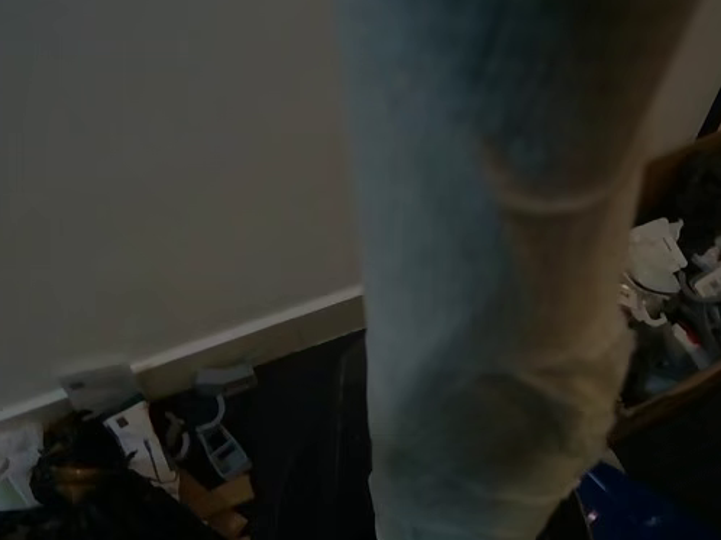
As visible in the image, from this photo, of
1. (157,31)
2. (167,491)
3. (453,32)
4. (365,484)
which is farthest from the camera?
(167,491)

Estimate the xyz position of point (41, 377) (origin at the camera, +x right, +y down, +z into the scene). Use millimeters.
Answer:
(-367, 124, 683)

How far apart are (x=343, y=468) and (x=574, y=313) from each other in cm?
3.3

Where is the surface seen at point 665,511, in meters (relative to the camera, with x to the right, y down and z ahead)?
(0.336, 0.267, 0.626)

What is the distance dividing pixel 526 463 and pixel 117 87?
471 mm

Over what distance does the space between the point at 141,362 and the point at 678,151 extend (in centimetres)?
72.6

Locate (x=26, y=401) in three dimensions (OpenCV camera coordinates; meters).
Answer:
(-0.396, 0.157, 0.704)

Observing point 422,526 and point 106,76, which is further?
point 106,76

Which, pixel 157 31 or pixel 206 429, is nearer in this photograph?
pixel 157 31

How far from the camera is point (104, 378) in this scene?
2.310 feet

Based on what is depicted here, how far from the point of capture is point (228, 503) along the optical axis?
0.679m

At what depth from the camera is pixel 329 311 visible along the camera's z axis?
2.467 feet

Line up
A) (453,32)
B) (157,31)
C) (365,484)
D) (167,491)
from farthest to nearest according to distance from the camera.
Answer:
1. (167,491)
2. (157,31)
3. (365,484)
4. (453,32)

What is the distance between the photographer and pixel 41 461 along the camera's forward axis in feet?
2.154

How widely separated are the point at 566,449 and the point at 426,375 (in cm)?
1.7

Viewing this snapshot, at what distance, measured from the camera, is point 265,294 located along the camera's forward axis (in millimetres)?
703

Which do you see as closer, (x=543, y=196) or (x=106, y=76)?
(x=543, y=196)

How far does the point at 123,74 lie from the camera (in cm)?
44.8

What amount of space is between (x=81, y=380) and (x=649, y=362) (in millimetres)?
659

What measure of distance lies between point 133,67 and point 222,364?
40.9 centimetres

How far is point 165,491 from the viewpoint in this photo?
632 mm

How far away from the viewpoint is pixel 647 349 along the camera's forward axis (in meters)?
0.659

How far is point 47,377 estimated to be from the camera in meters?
0.685
